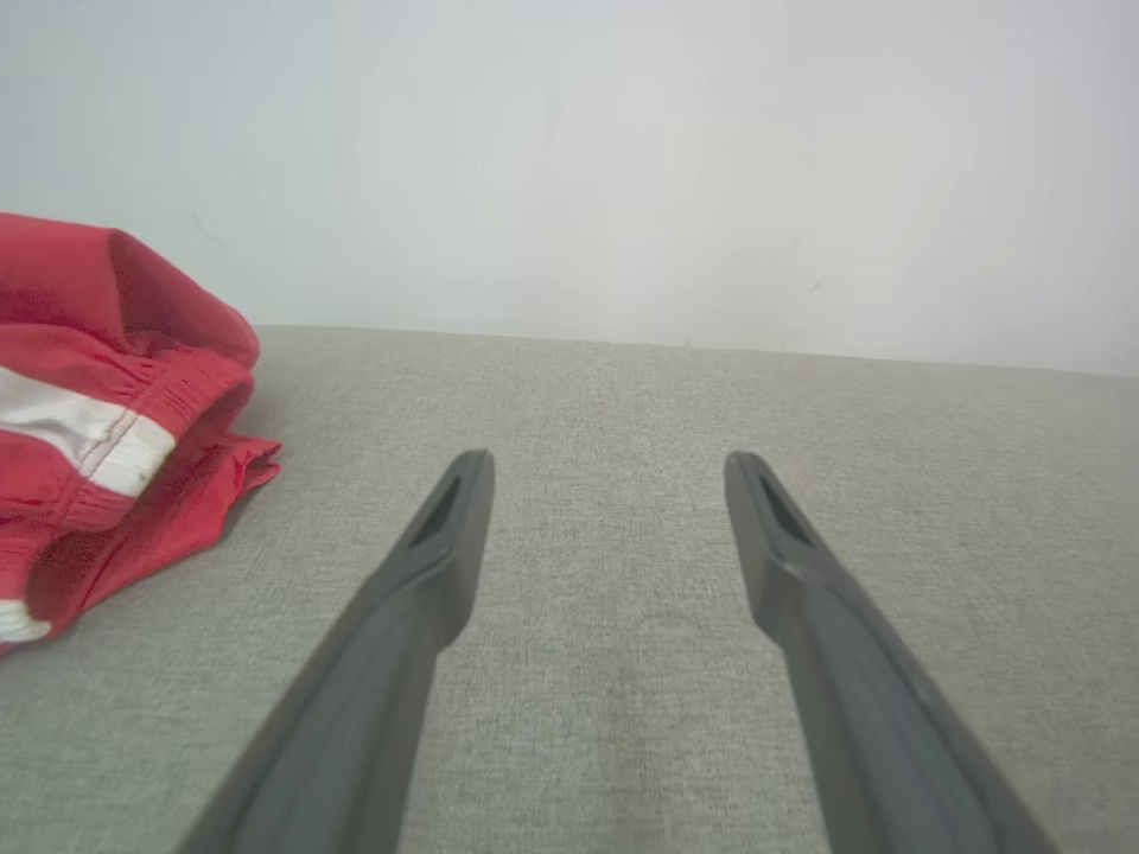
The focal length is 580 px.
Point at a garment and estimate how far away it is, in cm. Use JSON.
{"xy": [43, 363], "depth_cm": 16.5}
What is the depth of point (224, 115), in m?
0.470
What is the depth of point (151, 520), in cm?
20.4
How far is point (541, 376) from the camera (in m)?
0.340
